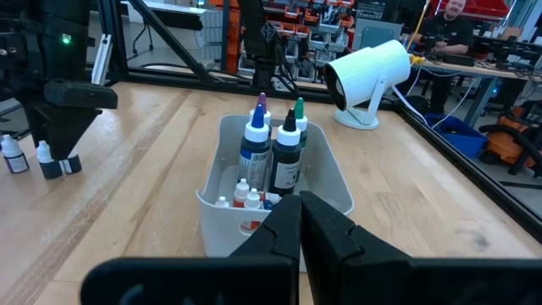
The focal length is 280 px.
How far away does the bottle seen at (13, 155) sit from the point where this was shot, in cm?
Approx. 33.2 cm
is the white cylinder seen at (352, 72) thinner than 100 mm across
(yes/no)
Yes
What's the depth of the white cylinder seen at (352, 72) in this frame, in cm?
Approx. 54.3 cm
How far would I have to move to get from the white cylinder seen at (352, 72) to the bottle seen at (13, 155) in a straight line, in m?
Approx. 0.543 m
